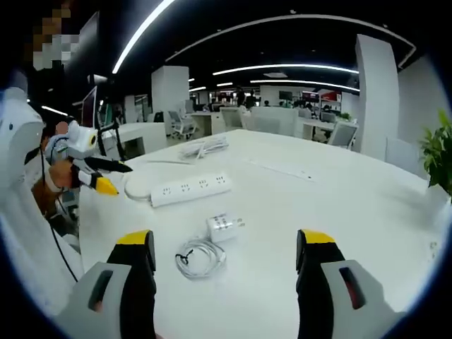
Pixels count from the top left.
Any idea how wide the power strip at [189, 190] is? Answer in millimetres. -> The width across the power strip at [189, 190] works out to 57 millimetres.
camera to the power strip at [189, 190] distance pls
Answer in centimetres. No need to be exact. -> Along the camera's viewing axis, the power strip at [189, 190] is 34 centimetres out.
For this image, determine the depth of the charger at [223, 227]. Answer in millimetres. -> Seen from the camera, the charger at [223, 227] lies at a depth of 224 millimetres.
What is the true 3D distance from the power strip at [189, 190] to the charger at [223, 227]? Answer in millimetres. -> The actual distance between the power strip at [189, 190] and the charger at [223, 227] is close to 152 millimetres.
